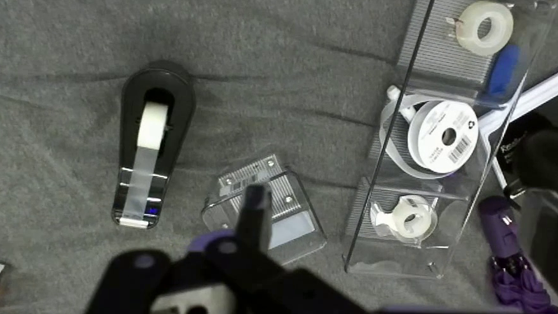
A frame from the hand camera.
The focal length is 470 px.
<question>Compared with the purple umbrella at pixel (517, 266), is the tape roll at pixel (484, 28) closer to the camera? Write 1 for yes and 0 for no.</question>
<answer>1</answer>
